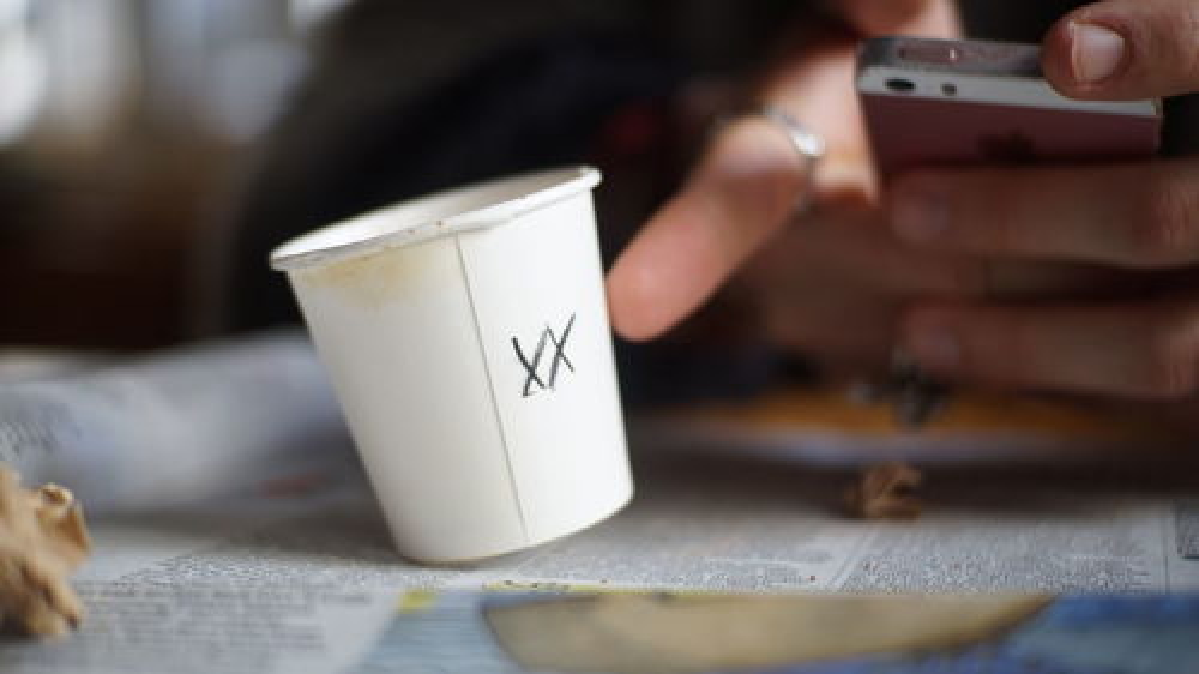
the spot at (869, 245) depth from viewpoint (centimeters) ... 47
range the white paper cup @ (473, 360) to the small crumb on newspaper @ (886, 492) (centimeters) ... 10
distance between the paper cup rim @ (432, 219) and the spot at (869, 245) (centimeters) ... 12
